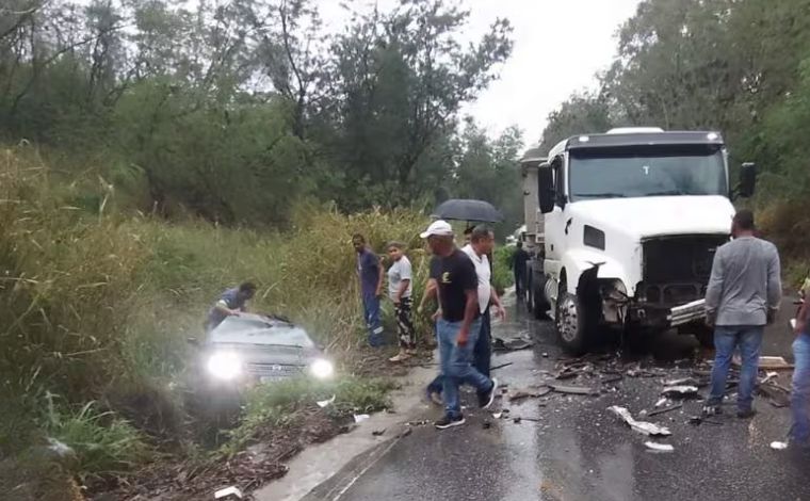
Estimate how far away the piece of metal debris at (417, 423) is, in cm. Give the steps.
Endpoints: (406, 424), (431, 421)
True size ≈ 23.6 cm
Size in the image = √((431 − 406)² + (424 − 421)²) = 25 px
Focal length ≈ 800 px
Depth = focal length × true size / size in the image = 800 × 23.6 / 25 = 755.2 cm
